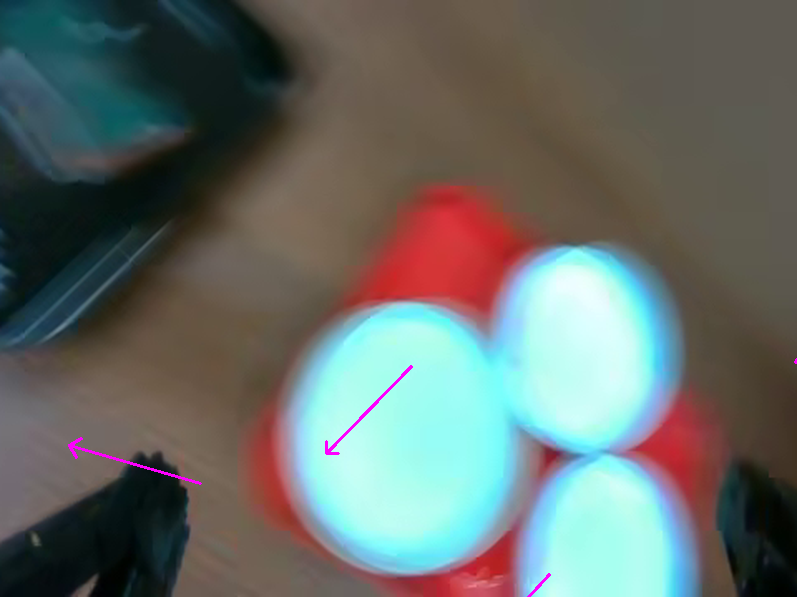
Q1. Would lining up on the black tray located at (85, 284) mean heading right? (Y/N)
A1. N

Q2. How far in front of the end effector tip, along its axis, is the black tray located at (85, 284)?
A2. 19.1 cm

